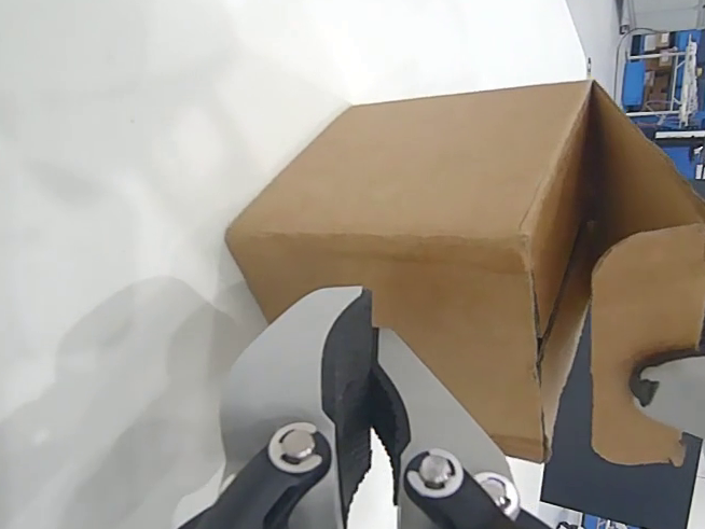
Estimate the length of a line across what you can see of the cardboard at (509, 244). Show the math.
Actual size ≈ 12.2 cm
Edge pixels: (319, 137), (692, 348)
Size in pixels = √((692 − 319)² + (348 − 137)²) = 429 px
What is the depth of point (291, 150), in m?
0.16
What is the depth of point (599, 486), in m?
1.13
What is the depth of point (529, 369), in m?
0.13
